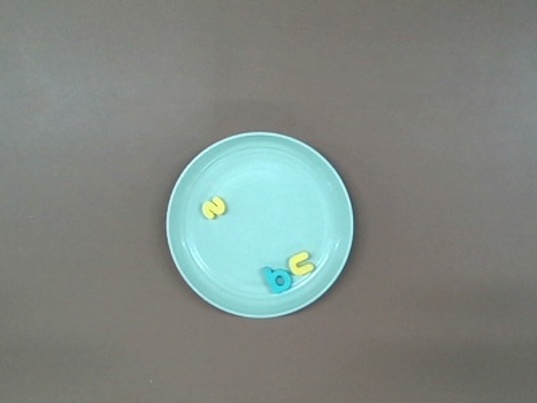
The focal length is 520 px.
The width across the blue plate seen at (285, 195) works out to 200 millimetres.
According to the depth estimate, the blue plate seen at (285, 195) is 568 millimetres from the camera.
